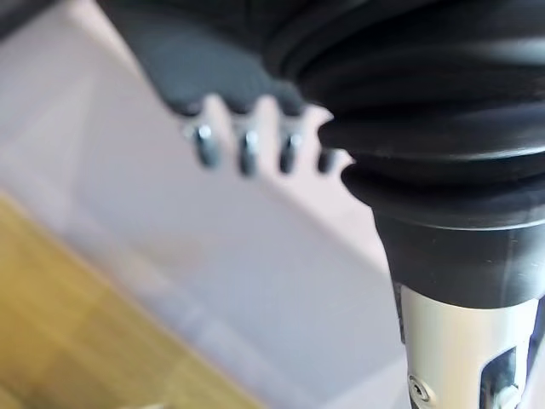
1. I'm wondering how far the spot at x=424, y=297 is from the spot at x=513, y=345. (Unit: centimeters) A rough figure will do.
Close to 3 centimeters.
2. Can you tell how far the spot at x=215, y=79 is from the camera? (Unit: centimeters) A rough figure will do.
Somewhere near 10 centimeters.
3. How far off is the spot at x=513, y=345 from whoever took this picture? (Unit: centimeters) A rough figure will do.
Roughly 9 centimeters.
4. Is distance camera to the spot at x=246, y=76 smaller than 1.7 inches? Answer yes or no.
no
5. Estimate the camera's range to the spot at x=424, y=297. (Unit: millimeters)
Roughly 94 millimeters.
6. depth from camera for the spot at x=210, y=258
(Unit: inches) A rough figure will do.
It's roughly 20 inches from the lens.
